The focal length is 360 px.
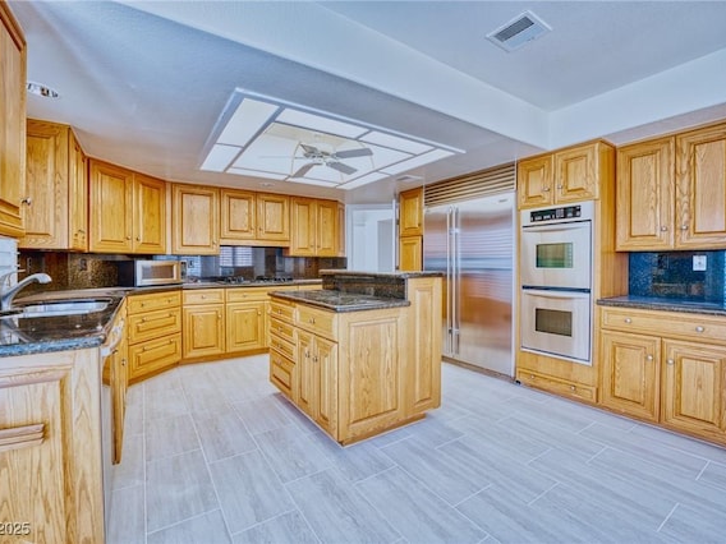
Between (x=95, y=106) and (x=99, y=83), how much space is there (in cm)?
37

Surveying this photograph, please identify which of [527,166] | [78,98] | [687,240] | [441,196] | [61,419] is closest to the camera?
[61,419]

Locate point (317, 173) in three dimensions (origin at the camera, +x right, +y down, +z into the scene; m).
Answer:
(-0.50, -1.10, 3.97)

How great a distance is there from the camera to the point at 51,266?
326 centimetres

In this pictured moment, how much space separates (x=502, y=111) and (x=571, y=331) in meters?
1.89

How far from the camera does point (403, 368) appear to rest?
255 centimetres

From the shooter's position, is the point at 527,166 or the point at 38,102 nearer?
the point at 38,102

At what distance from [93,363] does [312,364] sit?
136cm

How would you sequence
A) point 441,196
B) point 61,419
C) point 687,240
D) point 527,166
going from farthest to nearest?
point 441,196, point 527,166, point 687,240, point 61,419

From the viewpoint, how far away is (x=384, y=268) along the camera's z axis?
28.7 ft

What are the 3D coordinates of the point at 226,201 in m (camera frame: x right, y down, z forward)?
(-1.76, -0.92, 4.64)

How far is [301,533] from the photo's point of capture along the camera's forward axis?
1587 mm

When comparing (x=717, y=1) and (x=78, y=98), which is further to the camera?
(x=78, y=98)

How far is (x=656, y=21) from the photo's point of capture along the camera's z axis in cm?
195

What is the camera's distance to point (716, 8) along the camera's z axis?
6.07 feet

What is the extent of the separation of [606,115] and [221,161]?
334cm

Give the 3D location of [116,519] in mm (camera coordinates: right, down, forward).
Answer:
(-1141, 1148, 1667)

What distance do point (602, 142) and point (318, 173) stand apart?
8.77 feet

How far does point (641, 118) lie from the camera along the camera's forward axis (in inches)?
101

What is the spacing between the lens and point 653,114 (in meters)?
2.51

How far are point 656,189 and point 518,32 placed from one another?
1.73 m

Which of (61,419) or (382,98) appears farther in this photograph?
(382,98)

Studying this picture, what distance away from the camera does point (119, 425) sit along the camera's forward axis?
82.4 inches
